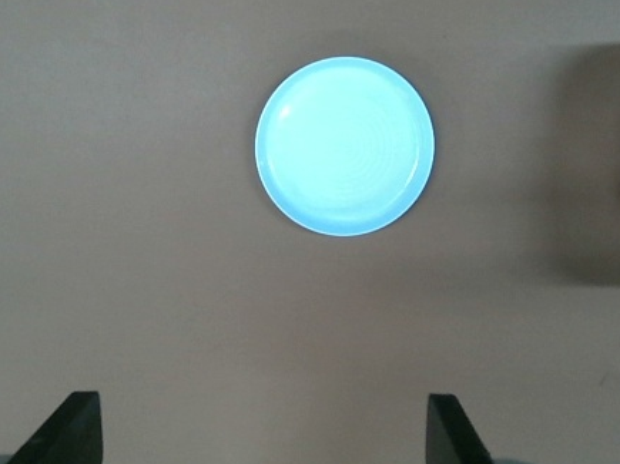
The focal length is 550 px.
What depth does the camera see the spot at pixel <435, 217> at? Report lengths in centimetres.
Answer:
60.3
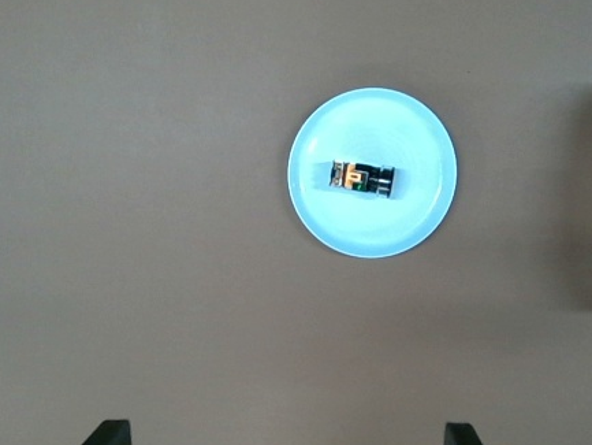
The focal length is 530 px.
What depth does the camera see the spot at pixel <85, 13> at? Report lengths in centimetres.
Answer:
61.4
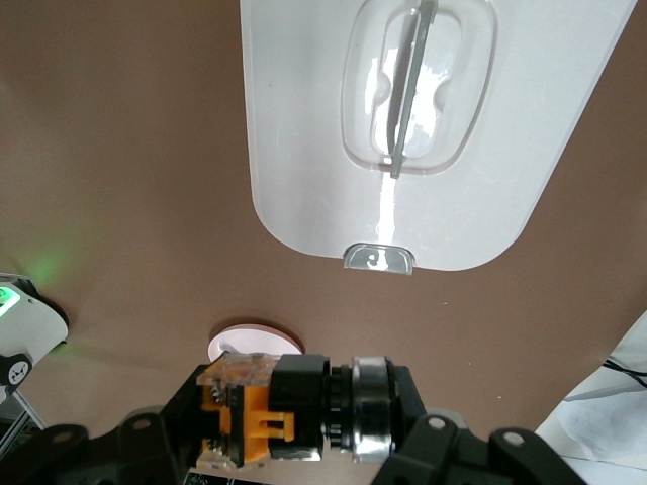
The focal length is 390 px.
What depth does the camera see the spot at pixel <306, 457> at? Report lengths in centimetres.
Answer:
13.1
